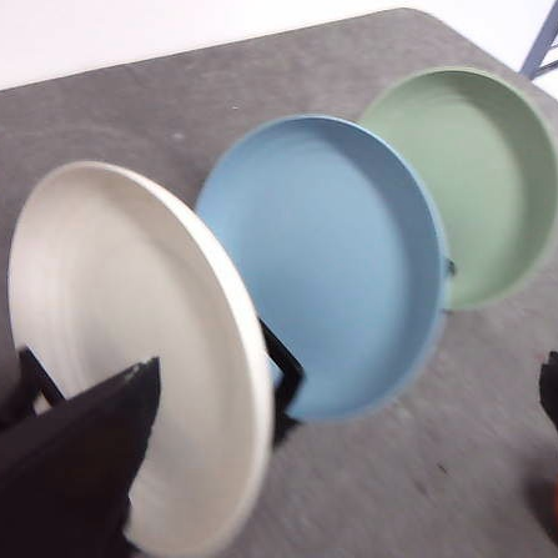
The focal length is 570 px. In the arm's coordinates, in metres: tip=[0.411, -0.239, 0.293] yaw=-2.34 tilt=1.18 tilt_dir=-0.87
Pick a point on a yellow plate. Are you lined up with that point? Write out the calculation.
Yellow plate: pixel (134, 332)
Going straight down, the gripper lands: below the image
Gap right in the image ≈ -0.088 m
Gap up in the image ≈ 0.138 m
Image right, in the arm's axes = (cos(yaw), sin(yaw)) = (cos(-2.34), sin(-2.34)) = (-0.696, -0.718)
Image up, in the arm's axes = (-sin(yaw), cos(yaw)) = (0.718, -0.696)
Move = gap right * image right + gap up * image up = -0.088 * (-0.696, -0.718) + 0.138 * (0.718, -0.696) = (0.160, -0.033) m
New position = tip + move = (0.411, -0.239) + (0.160, -0.033) = (0.571, -0.272) m
Distance to move = sqrt(0.160^2 + (-0.033)^2) = 0.163 m
Lined up (within 0.02 m)? 0.163 >= 0.02, so no
